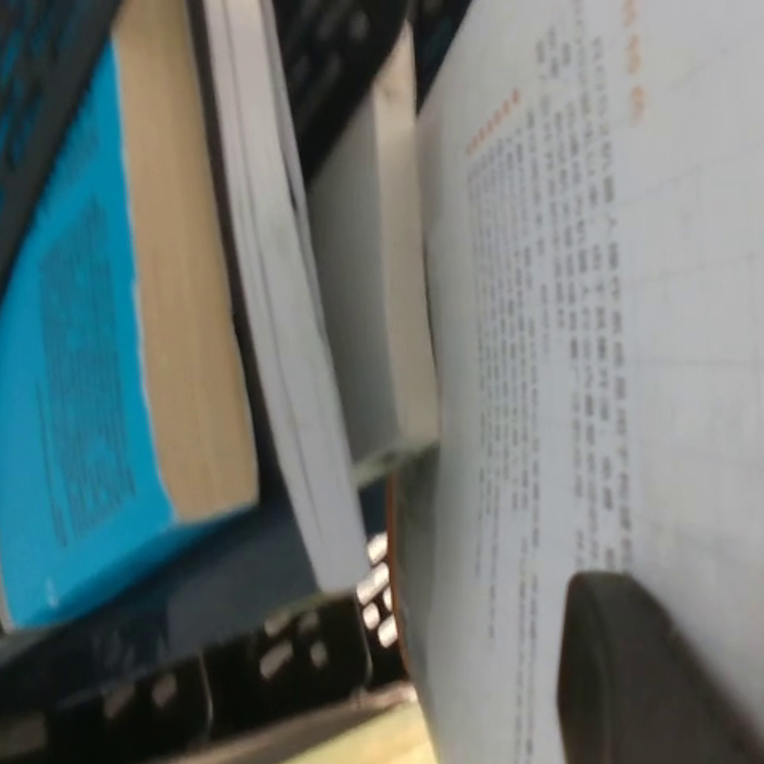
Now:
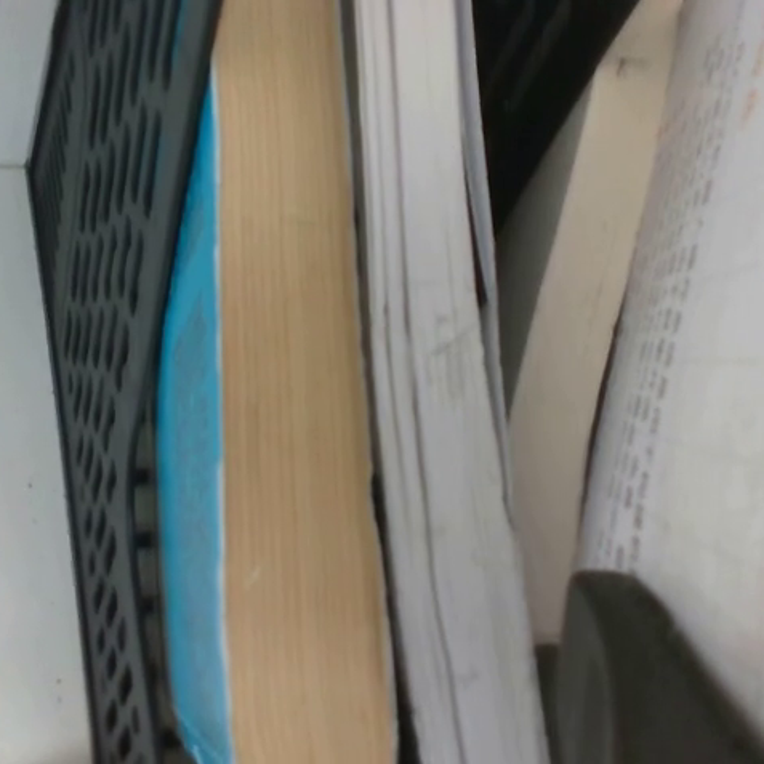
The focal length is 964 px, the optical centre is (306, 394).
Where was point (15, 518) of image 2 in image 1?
out of view
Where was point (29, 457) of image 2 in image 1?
out of view
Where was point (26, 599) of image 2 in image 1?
out of view
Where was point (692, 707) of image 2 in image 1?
on the gripper
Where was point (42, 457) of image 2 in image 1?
out of view
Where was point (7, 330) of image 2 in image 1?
out of view
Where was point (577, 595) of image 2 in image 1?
on the gripper
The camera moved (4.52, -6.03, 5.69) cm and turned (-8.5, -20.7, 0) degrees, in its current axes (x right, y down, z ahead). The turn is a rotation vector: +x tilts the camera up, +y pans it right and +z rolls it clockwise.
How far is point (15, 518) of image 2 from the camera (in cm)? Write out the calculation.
Match in image 1: out of view, so can't triangulate
Depth ≈ 37.5 cm
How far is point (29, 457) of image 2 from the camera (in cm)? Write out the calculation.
Match in image 1: out of view, so can't triangulate
Depth ≈ 38.4 cm
